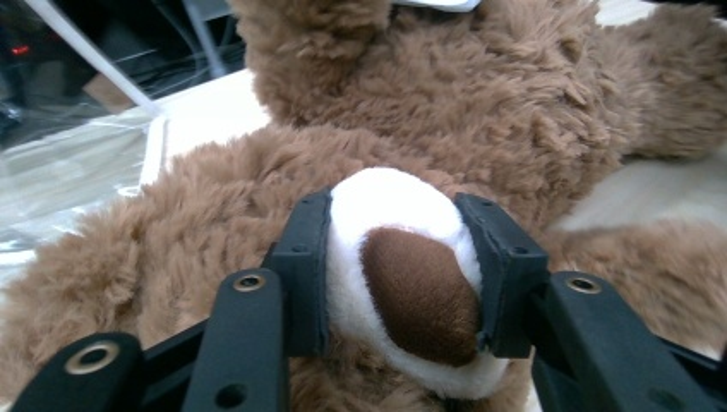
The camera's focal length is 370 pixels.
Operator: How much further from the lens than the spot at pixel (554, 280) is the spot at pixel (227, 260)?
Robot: 0.026 m
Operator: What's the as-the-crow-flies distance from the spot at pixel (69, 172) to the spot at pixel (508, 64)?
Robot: 0.327 m
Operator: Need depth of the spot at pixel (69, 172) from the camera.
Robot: 0.293 m
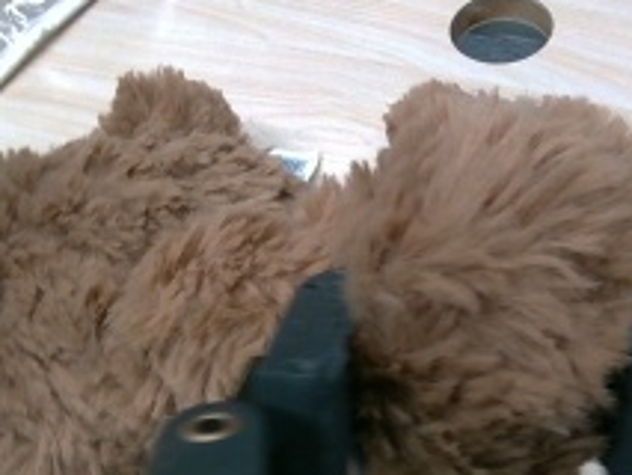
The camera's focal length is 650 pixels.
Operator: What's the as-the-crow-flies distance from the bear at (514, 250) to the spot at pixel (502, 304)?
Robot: 0.007 m
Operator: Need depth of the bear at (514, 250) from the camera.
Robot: 0.079 m
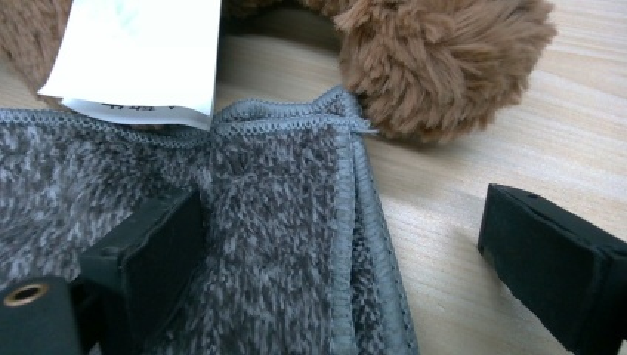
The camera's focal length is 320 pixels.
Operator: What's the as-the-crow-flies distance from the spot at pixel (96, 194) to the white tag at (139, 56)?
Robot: 0.041 m
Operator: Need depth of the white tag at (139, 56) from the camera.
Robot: 0.088 m
